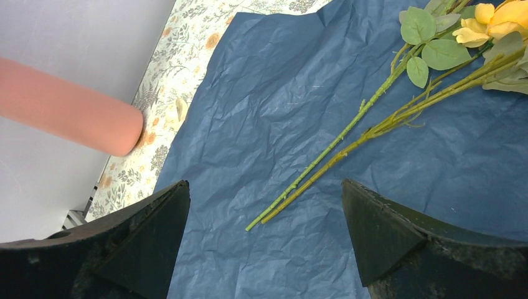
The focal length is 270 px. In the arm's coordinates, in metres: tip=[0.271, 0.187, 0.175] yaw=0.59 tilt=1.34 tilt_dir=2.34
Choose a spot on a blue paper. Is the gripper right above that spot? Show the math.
Blue paper: at (297, 66)
Spot straight below the gripper: (360, 222)
Gap right in the picture ≈ -0.054 m
Gap up in the picture ≈ 0.214 m
Picture right, in the arm's axes = (cos(yaw), sin(yaw)) = (cos(0.59), sin(0.59)) = (0.831, 0.556)
Picture up, in the arm's axes = (-sin(yaw), cos(yaw)) = (-0.556, 0.831)
Move = gap right × picture right + gap up × picture up = -0.054 × (0.831, 0.556) + 0.214 × (-0.556, 0.831) = (-0.164, 0.148) m
Target = tip + move = (0.271, 0.187) + (-0.164, 0.148) = (0.107, 0.335) m
Distance to move = √((-0.164)² + 0.148²) = 0.221 m
Lined up (within 0.02 m)? 0.221 ≥ 0.02, so no
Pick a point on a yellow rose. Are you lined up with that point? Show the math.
Yellow rose: at (495, 22)
Spot straight below the gripper: (360, 222)
Gap right in the picture ≈ 0.147 m
Gap up in the picture ≈ 0.153 m
Picture right, in the arm's axes = (cos(yaw), sin(yaw)) = (cos(0.59), sin(0.59)) = (0.831, 0.556)
Picture up, in the arm's axes = (-sin(yaw), cos(yaw)) = (-0.556, 0.831)
Move = gap right × picture right + gap up × picture up = 0.147 × (0.831, 0.556) + 0.153 × (-0.556, 0.831) = (0.037, 0.209) m
Target = tip + move = (0.271, 0.187) + (0.037, 0.209) = (0.308, 0.396) m
Distance to move = √(0.037² + 0.209²) = 0.212 m
Lined up (within 0.02 m)? 0.212 ≥ 0.02, so no
